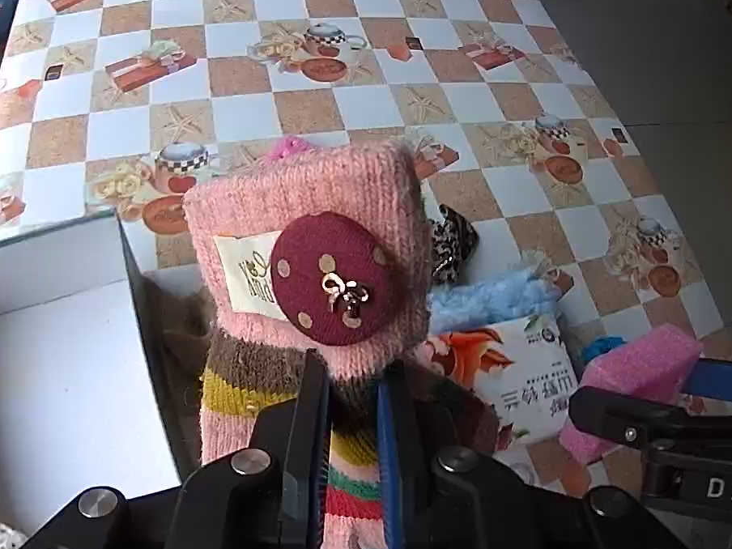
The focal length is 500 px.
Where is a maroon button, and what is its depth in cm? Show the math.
Location: (332, 273)
Opposite edges: (283, 230), (381, 328)
Size in pixels = √((381 − 283)² + (328 − 230)²) = 139 px
Actual size ≈ 2.8 cm
Distance = focal length × actual size ÷ size in pixels = 500 × 2.8 ÷ 139 = 10.1 cm
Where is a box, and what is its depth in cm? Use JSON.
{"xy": [22, 389], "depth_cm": 31.7}
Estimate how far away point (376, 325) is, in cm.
10.1
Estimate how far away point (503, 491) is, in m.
0.070
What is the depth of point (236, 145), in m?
0.472
